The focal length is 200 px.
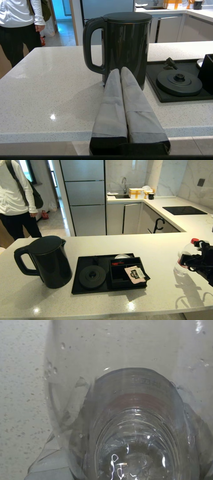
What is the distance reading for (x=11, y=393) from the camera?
0.26m

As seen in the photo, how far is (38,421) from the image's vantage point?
23.4 centimetres

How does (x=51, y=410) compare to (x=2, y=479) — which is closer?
(x=2, y=479)

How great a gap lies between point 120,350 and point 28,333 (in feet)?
0.49

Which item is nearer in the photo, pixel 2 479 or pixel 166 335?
pixel 2 479

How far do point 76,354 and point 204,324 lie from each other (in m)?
0.17

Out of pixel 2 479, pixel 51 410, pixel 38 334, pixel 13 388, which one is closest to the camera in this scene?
pixel 2 479

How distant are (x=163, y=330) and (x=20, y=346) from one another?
7.98 inches

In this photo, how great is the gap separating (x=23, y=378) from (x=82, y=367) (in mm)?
80

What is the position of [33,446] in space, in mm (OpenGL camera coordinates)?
(-78, -49, -220)

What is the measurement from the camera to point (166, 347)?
0.840ft

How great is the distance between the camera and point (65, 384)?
245 mm

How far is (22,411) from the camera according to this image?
245 millimetres

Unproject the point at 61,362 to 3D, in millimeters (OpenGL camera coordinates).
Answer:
(-57, 47, -263)

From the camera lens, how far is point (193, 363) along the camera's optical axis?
23.6cm

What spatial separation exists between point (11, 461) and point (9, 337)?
0.19 meters

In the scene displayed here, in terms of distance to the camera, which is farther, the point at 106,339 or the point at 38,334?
the point at 38,334

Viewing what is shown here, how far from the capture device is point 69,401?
231 mm

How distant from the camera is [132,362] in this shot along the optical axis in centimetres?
24.7

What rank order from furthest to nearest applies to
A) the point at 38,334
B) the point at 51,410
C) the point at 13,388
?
the point at 38,334 > the point at 13,388 > the point at 51,410

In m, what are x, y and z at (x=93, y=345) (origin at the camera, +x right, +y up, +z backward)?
(-0.017, 0.072, -0.272)

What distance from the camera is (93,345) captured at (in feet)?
0.89

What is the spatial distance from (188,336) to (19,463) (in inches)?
9.82
